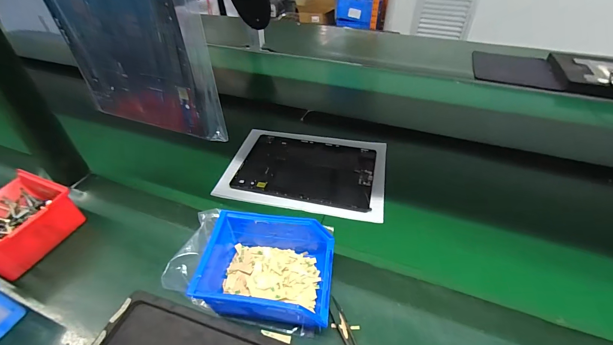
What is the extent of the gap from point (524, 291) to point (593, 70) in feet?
2.548

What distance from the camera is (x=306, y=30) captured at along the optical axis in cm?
118.0

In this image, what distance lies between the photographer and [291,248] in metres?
0.395

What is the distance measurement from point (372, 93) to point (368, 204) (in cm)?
46.3

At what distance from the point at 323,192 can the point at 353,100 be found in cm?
48.1

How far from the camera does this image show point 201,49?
27.9 centimetres

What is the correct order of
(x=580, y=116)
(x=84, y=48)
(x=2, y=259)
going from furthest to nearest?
1. (x=580, y=116)
2. (x=2, y=259)
3. (x=84, y=48)

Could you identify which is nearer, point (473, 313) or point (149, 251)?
point (473, 313)

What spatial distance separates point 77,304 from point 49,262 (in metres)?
0.099

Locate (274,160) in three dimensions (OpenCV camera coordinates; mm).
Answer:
(-62, -23, 573)

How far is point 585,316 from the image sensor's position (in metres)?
0.353

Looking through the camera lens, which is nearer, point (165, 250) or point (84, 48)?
point (84, 48)

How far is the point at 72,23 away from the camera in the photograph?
295mm

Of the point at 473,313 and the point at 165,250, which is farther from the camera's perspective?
the point at 165,250

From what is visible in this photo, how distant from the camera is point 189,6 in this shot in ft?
0.861

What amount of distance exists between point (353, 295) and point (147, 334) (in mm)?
236

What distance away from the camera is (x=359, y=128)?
699 millimetres

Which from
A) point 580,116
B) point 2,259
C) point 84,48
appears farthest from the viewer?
point 580,116

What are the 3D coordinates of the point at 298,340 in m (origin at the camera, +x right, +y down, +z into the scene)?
(-0.008, 0.181, 0.322)

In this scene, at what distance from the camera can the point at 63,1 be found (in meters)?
0.278

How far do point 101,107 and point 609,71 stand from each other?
1146 millimetres

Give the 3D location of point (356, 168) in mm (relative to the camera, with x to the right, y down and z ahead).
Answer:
(92, -7, 548)

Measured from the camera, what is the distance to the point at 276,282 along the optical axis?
1.165 ft
